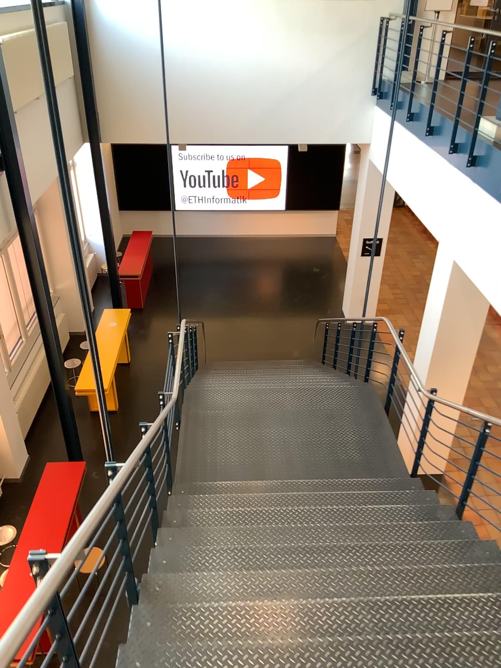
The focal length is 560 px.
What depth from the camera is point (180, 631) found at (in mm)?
2582

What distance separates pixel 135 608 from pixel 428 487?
281 centimetres

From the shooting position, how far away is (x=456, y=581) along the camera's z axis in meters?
3.00

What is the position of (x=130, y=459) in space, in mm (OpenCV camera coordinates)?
(-534, 595, 2492)

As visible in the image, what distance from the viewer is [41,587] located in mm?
1274

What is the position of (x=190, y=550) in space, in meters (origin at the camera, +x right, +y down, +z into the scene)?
(-0.36, 1.36, 3.38)

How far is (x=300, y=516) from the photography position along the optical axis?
12.9 ft

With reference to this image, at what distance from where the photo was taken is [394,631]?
2.53 metres

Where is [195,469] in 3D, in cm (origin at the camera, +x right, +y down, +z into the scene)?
(-48, 128, 498)

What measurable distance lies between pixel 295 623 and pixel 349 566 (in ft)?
2.25

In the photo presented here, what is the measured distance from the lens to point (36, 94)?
1.84 metres

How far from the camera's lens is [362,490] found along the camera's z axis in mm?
4512

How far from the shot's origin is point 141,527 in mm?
3305

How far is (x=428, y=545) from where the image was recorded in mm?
3488

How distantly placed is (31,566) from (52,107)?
1454 millimetres
